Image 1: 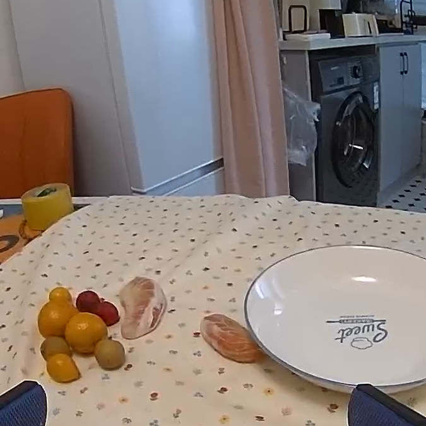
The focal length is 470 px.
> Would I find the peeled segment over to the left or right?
left
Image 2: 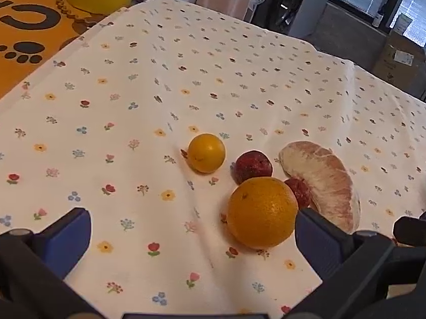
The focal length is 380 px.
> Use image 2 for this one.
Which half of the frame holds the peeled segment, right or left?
right
